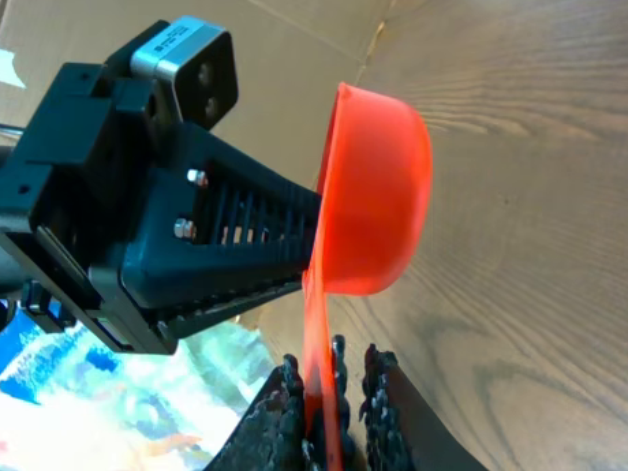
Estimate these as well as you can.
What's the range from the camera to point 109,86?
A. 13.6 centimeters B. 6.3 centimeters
A
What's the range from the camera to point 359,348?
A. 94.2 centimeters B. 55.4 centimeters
B
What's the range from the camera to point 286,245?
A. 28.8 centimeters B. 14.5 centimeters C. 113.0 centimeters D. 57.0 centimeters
B
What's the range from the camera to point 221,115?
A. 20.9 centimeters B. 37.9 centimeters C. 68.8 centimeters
A
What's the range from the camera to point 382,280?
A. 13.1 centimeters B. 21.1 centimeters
A
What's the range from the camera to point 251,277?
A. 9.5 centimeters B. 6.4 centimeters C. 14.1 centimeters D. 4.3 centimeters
C
